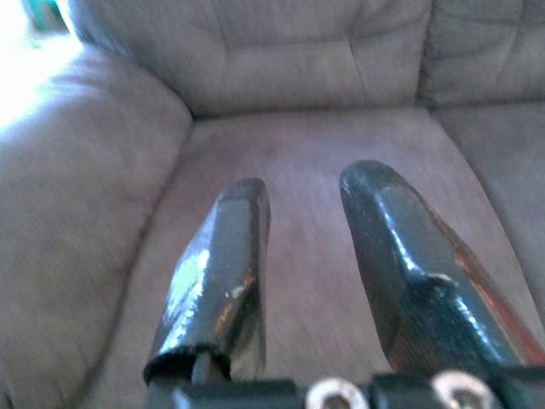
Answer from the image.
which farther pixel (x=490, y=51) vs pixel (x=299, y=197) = pixel (x=490, y=51)
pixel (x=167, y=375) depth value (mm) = 66
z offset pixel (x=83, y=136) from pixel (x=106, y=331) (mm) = 88
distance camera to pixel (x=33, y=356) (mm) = 296
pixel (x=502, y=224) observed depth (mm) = 433
